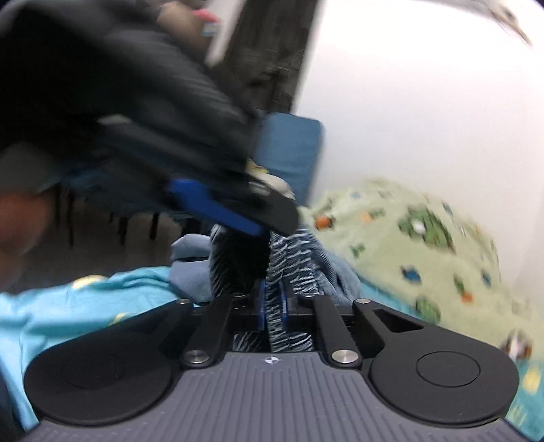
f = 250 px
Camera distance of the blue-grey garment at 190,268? 358 millimeters
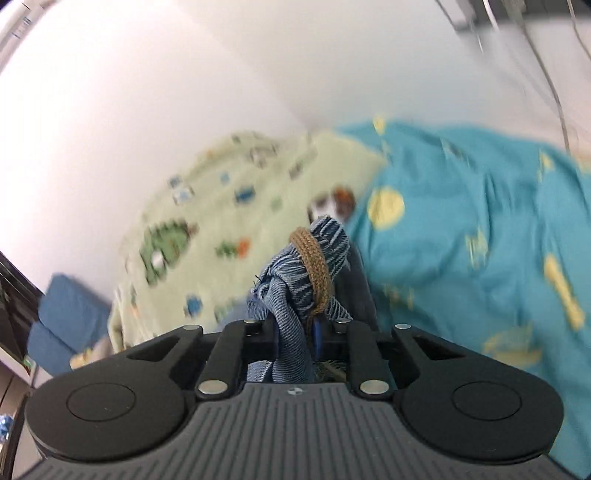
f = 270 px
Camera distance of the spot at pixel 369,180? 436 millimeters
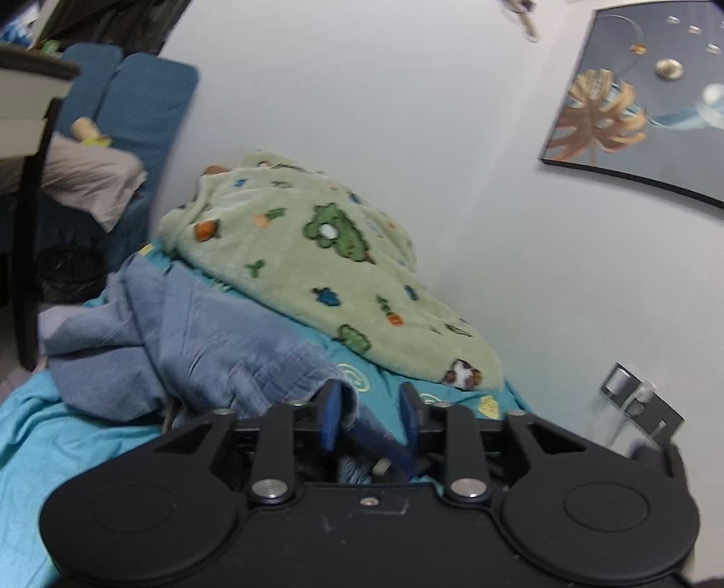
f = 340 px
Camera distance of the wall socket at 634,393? 564 millimeters
